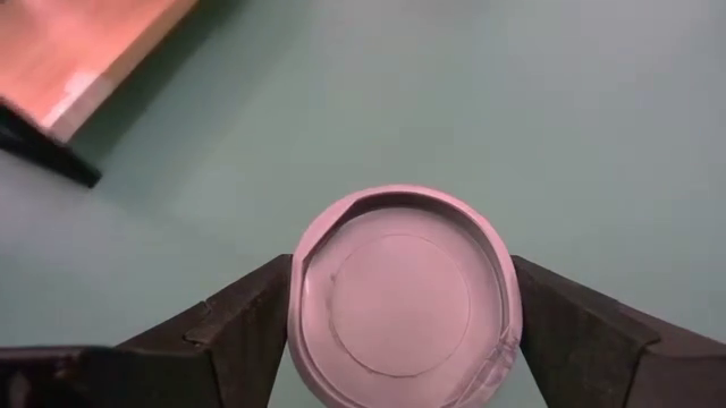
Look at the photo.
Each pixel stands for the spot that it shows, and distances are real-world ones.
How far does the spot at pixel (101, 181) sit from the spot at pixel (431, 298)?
0.224 meters
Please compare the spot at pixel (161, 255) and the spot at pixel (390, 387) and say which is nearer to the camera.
the spot at pixel (390, 387)
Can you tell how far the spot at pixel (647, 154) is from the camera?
0.232 meters
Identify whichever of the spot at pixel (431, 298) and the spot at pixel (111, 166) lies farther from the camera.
the spot at pixel (111, 166)
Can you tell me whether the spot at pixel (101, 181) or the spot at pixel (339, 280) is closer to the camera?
the spot at pixel (339, 280)
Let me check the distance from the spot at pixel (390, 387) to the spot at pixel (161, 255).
0.163 meters
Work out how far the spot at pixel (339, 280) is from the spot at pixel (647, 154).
0.234 meters
